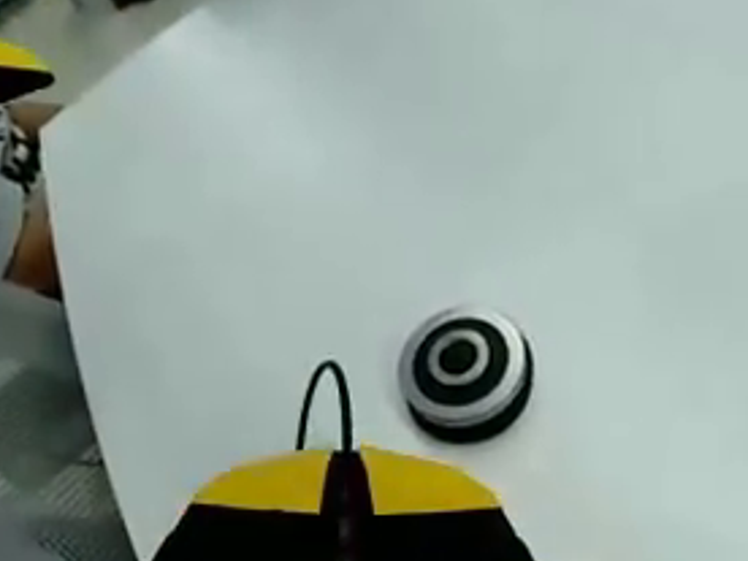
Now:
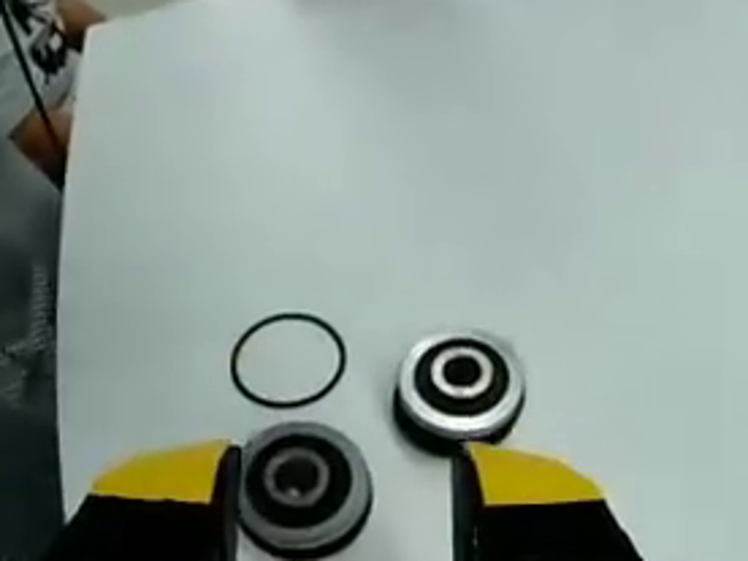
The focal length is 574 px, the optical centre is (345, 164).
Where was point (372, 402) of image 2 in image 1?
[390, 410]
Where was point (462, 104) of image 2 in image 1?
[397, 70]
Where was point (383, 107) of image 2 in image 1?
[324, 103]
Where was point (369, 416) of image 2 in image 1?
[392, 424]
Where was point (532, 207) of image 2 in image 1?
[493, 151]
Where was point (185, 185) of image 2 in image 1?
[167, 255]
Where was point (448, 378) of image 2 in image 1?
[446, 367]
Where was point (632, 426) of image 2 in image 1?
[655, 345]
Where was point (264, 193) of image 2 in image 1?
[238, 236]
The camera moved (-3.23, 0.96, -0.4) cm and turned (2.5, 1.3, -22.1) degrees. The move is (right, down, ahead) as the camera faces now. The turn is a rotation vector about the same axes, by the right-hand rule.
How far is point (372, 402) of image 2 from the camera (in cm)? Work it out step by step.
Same point in image 1: (390, 410)
Lens distortion: too large to triangulate
Depth by eye ≈ 18.9 cm
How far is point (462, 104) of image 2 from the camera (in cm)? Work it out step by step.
Same point in image 1: (397, 70)
Lens distortion: small
Without the rotation = (397, 70) rotated by (-2.5, -1.3, 22.1) degrees = (410, 119)
Parallax in x = 410 - 462 = -52 px
Pixels from centre = 410 - 345 = 65 px
Depth = (focal length * move right - pixels from centre * move ahead) / parallax = (574 * (-3.23) - 65 * (-0.4)) / (-52) = (-1854.02 - (-26)) / (-52) = -1828.02 / (-52) = 35.2 cm
